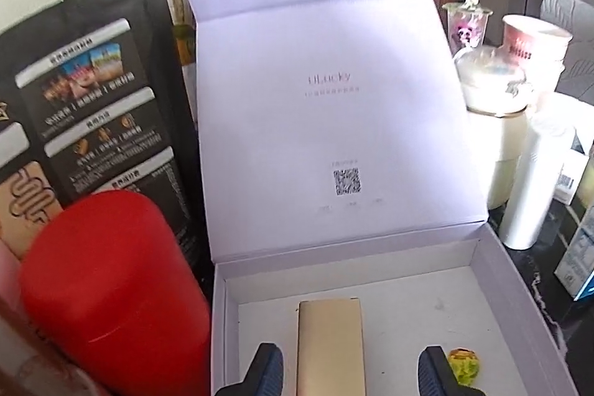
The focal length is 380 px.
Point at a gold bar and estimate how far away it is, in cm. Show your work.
Position in the image: (331, 370)
Opposite edges: (297, 373), (364, 371)
Span in pixels = sqrt((364 - 297)**2 + (373 - 371)**2) = 67 px
Real span ~ 4.4 cm
Depth = focal length * real span / span in pixels = 380 * 4.4 / 67 = 25.0 cm
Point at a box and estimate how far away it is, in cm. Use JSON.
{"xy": [542, 332], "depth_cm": 23.6}
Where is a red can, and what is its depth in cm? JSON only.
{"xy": [112, 295], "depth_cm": 16.0}
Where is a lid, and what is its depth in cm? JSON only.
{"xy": [330, 115], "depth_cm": 28.9}
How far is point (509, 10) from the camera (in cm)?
240.6
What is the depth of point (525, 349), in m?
0.259
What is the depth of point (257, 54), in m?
0.286
